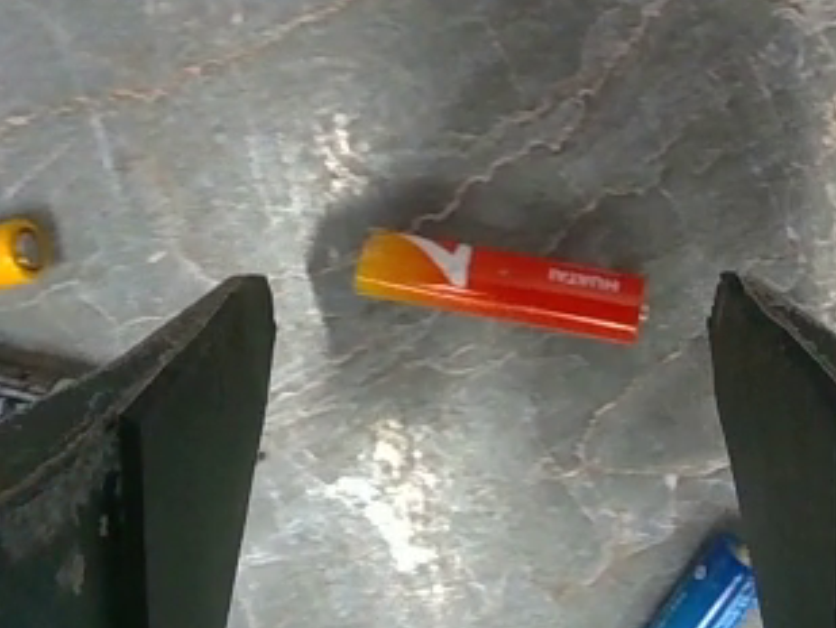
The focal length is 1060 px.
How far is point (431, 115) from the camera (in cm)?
16.2
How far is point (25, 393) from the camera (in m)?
0.17
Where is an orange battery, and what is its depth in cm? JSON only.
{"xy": [404, 269], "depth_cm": 15.8}
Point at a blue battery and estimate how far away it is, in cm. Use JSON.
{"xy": [710, 602], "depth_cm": 16.0}
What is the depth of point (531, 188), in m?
0.16
